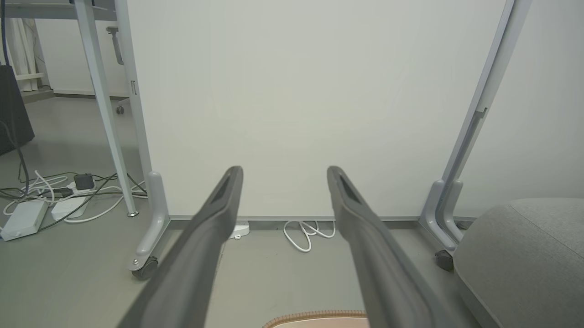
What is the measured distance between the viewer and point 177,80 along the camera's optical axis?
22.99 inches

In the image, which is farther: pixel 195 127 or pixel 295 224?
pixel 295 224

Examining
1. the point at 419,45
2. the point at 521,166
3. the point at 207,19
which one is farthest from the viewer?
the point at 521,166

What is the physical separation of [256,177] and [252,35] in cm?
41.0

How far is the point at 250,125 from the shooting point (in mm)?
648

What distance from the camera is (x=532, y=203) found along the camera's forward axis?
1.582 ft

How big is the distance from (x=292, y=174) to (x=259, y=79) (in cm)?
30.7

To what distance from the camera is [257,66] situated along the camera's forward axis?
58.6 cm

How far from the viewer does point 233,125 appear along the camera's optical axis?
0.645m

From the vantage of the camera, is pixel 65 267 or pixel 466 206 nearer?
pixel 65 267

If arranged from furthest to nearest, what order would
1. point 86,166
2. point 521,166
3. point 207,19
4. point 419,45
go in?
point 86,166 > point 521,166 > point 419,45 > point 207,19

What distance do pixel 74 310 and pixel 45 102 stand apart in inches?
111.79

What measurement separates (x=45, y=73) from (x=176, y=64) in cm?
301.3

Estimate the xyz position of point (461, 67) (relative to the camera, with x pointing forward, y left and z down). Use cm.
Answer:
(62.6, -49.1, -25.8)

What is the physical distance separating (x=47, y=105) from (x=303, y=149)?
2952 millimetres

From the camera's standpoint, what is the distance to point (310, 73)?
603 millimetres

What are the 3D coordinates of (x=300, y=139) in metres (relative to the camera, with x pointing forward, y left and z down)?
(0.678, -0.027, -0.053)

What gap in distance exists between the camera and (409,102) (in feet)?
2.158

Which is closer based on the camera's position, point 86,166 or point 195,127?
point 195,127

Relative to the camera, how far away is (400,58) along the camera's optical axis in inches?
23.80

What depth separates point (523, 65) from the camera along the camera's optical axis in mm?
633

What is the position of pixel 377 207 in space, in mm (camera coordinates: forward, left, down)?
(810, -312, 185)

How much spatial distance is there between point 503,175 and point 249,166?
0.927m
